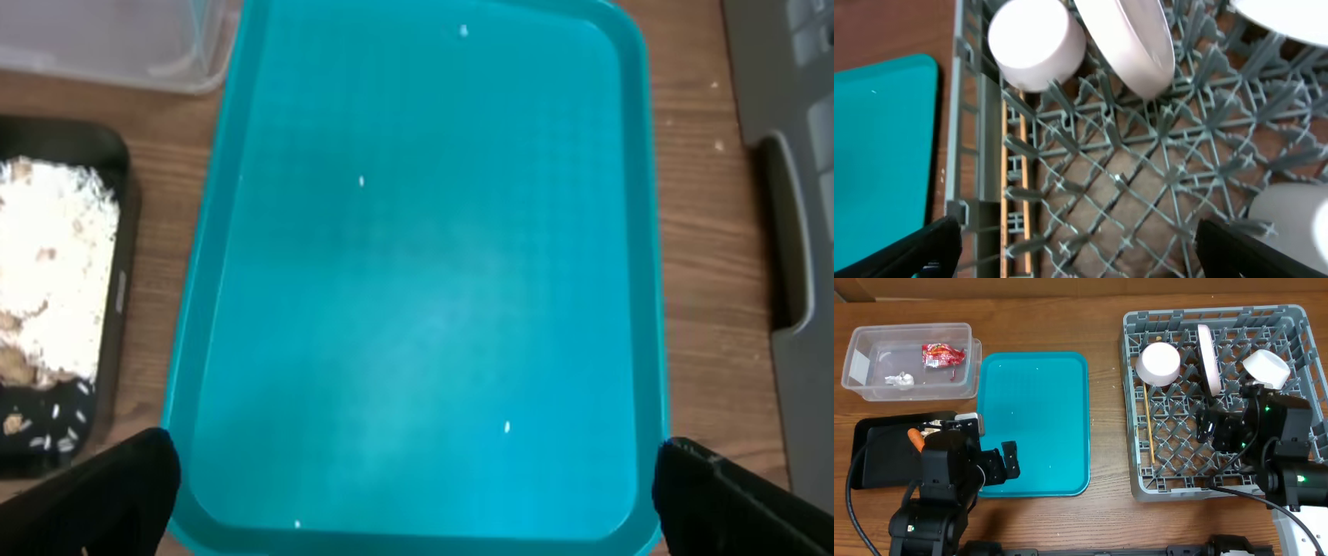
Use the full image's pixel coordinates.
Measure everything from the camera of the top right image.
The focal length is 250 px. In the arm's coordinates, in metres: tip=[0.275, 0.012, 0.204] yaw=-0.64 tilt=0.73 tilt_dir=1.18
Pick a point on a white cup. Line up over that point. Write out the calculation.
White cup: pixel (1289, 220)
Spot straight below the gripper: (1117, 215)
Gap right in the picture ≈ 0.131 m
Gap up in the picture ≈ -0.001 m
Picture right, in the arm's axes = (cos(yaw), sin(yaw)) = (cos(-0.64), sin(-0.64)) = (0.802, -0.597)
Picture up, in the arm's axes = (-sin(yaw), cos(yaw)) = (0.597, 0.802)
Move = gap right × picture right + gap up × picture up = 0.131 × (0.802, -0.597) + (-0.001) × (0.597, 0.802) = (0.104, -0.079) m
New position = tip + move = (0.275, 0.012) + (0.104, -0.079) = (0.379, -0.067) m
Distance to move = √(0.104² + (-0.079)²) = 0.131 m
Lined up before the move (within 0.02 m)? 0.131 ≥ 0.02, so no
